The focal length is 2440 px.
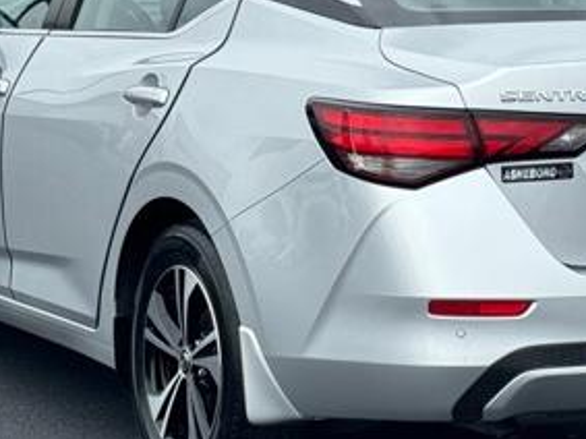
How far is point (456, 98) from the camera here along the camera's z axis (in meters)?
5.51

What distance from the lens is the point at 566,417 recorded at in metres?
5.66

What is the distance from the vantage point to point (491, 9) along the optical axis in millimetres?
6083

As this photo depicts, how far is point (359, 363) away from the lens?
5611mm

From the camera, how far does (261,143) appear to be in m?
5.86

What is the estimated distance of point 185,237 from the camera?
20.2ft

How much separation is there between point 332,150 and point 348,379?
533 millimetres

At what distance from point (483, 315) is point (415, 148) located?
41cm

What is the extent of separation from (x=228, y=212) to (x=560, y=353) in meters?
0.92

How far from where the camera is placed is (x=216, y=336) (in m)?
6.08

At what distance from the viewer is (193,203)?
6080mm

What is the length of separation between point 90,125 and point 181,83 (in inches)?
17.6

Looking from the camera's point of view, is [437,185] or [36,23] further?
[36,23]

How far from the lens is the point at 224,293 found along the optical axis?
5.96m

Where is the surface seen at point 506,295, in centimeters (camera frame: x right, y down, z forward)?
(48, 17, 550)

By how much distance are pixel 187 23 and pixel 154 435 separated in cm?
109

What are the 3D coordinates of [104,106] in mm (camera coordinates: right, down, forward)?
(-509, -305, 6599)

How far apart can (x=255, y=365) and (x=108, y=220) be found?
889 mm

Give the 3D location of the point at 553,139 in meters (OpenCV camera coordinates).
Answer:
(0.60, -0.18, 5.55)
